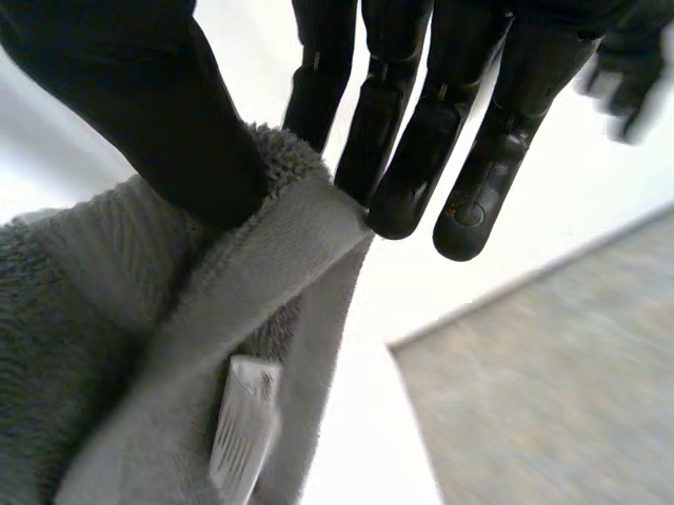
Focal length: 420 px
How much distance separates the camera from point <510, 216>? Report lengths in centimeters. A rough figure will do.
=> 70
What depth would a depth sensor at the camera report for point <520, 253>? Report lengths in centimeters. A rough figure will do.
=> 75
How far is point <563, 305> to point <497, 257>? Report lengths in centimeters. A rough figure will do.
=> 13
